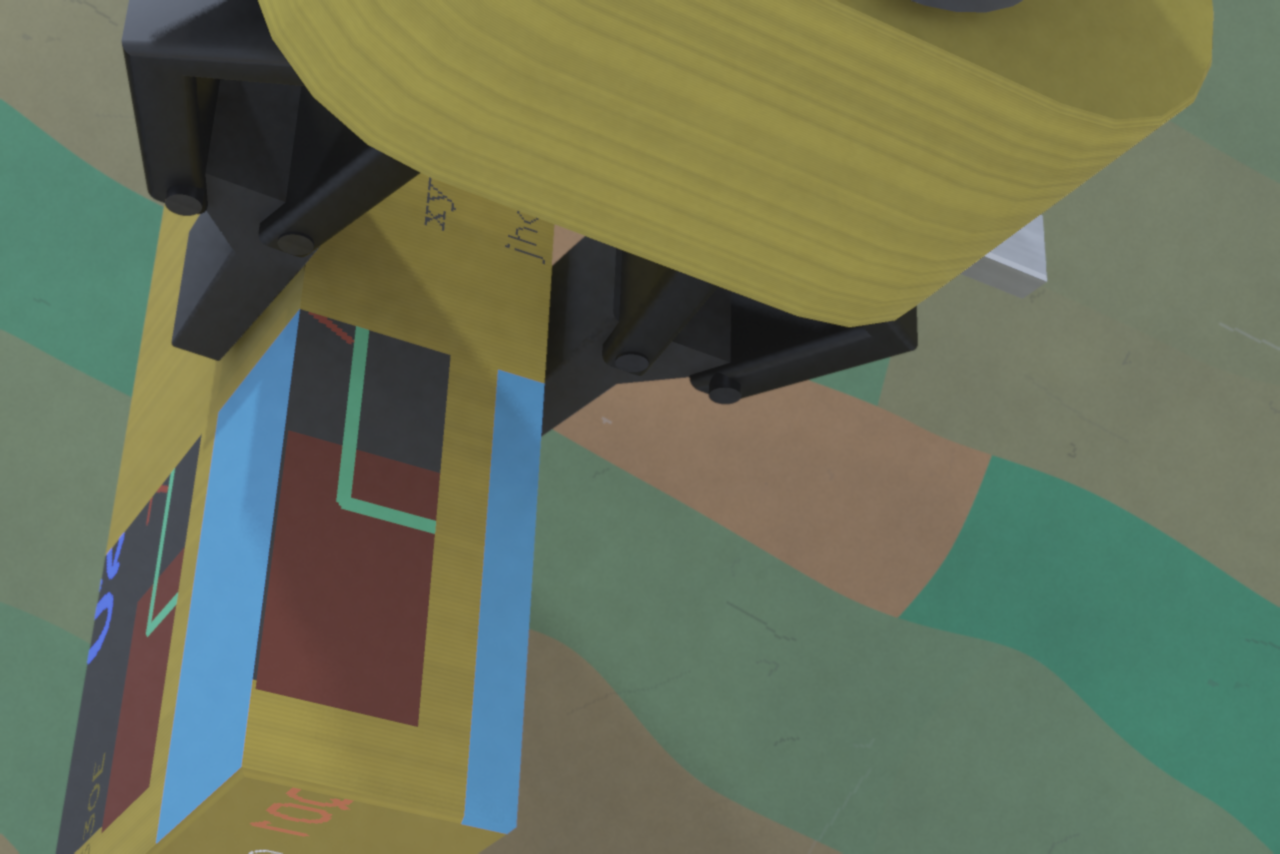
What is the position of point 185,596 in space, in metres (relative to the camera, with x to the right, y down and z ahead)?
(-0.061, 0.023, 0.308)

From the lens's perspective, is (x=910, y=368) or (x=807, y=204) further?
(x=910, y=368)

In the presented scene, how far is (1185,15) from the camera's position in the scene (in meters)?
0.26

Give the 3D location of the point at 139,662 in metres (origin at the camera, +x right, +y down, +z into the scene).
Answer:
(-0.070, 0.033, 0.321)

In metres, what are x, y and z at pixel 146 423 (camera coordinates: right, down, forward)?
(-0.077, -0.001, 0.359)

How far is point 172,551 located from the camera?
32.1cm

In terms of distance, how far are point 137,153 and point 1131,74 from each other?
27.7 centimetres

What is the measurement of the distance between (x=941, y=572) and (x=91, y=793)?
0.19 m

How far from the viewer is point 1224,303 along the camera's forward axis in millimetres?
469

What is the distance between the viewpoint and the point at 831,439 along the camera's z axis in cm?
46.2

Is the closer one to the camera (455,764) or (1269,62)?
(455,764)

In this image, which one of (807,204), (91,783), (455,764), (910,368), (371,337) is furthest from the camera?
(910,368)

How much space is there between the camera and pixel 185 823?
280 mm

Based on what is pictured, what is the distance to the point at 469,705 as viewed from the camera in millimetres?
283

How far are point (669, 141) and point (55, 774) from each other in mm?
252

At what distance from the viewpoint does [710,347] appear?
0.32 metres

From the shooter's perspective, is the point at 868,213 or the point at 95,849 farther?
the point at 95,849

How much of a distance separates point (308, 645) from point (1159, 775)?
0.742ft

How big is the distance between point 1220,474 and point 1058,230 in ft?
0.20

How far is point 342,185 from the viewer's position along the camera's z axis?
27.8cm

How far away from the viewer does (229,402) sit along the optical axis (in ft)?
1.03

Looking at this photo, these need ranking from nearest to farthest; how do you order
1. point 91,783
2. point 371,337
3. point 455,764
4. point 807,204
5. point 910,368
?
point 807,204, point 455,764, point 371,337, point 91,783, point 910,368
